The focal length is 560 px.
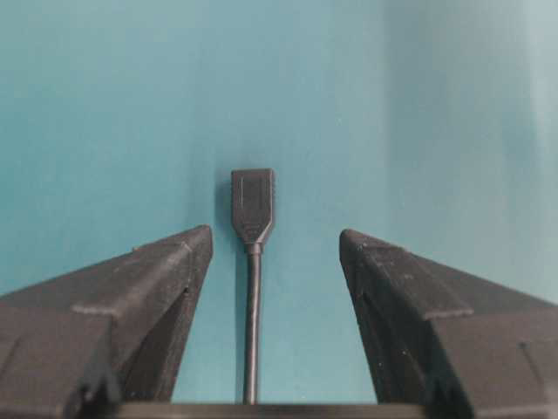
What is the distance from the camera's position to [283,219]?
0.239 metres

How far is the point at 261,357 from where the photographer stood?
0.744ft

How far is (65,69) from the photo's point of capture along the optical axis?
0.803 ft

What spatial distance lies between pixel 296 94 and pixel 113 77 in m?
0.082

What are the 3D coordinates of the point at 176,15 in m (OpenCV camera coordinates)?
(-0.042, -0.087, 0.253)

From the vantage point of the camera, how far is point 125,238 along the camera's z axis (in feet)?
0.761

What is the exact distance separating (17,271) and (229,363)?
0.095 m

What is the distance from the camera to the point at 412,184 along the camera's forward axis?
0.810 feet

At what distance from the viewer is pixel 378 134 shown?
0.250m

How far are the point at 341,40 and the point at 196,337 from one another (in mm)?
148

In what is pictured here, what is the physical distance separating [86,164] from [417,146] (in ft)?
0.478

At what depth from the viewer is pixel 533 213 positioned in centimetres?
24.8

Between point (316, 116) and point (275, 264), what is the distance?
0.069 meters

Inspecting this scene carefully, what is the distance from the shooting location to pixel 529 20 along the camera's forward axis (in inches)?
10.53

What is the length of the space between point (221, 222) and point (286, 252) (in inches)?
1.20

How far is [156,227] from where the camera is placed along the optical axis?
23.3cm

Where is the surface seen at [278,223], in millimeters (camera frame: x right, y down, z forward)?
(4, 7, 238)

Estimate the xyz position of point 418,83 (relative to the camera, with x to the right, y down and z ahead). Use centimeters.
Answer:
(6.9, -5.7, 25.6)
